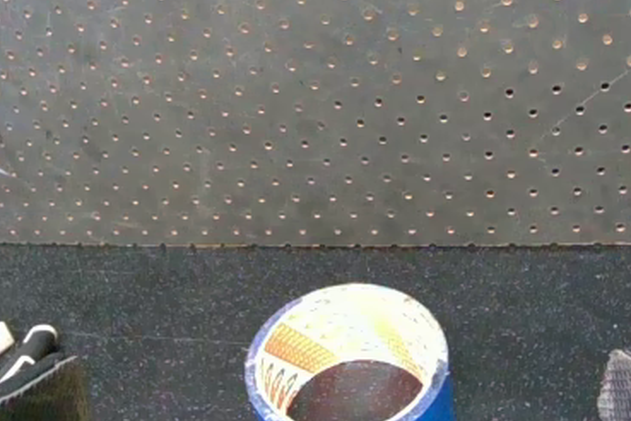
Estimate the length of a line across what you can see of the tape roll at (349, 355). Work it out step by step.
True size ≈ 8.4 cm
Opposite edges: (247, 388), (450, 388)
Size in the image = 450 - 247 = 203 px
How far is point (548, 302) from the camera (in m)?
0.321
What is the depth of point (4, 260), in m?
0.454
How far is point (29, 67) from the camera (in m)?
0.392
